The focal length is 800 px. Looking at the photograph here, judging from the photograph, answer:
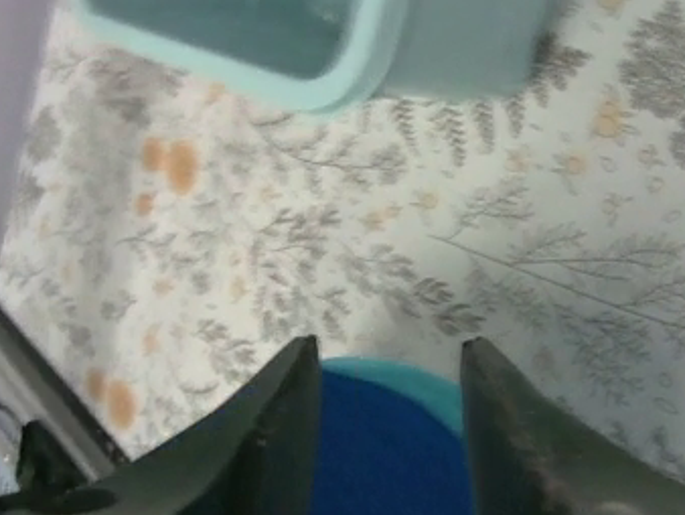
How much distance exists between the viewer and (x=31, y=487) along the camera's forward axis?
0.722 metres

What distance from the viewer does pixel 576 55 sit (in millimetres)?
373

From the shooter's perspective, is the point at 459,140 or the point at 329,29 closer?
the point at 459,140

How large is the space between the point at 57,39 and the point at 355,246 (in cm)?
40.6

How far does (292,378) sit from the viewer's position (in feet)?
0.405

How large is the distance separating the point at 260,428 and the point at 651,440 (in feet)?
0.979

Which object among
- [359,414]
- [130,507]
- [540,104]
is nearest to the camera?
[130,507]

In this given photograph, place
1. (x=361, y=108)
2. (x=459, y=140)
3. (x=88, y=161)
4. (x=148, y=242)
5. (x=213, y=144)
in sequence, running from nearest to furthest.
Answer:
(x=459, y=140) → (x=361, y=108) → (x=213, y=144) → (x=148, y=242) → (x=88, y=161)

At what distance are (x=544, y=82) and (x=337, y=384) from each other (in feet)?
0.633

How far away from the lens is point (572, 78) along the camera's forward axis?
37.5 cm

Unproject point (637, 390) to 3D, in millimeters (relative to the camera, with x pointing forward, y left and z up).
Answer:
(355, -135, -61)

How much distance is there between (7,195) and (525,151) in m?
0.601

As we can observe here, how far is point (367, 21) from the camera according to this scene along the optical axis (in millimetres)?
271

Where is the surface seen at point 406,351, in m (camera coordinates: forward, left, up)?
(0.447, -0.036, -0.053)

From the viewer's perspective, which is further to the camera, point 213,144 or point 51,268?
point 51,268

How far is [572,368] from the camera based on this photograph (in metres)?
0.377

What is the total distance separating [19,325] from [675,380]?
0.632 meters

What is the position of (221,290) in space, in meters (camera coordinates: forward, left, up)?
(0.561, 0.083, -0.023)

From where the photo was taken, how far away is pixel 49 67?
73.3 centimetres

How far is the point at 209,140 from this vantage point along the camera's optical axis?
1.868 ft

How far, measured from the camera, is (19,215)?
77.6 cm

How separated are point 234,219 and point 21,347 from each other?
347 millimetres

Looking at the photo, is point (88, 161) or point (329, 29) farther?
point (88, 161)
